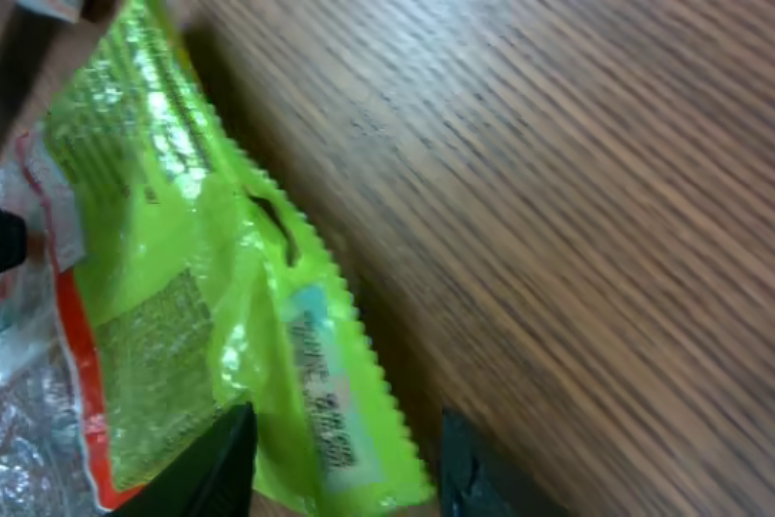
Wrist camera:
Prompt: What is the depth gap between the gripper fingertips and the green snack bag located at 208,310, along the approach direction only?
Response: about 21 millimeters

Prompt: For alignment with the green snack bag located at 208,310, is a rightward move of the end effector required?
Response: no

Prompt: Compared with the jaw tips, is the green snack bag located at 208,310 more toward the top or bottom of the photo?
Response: top

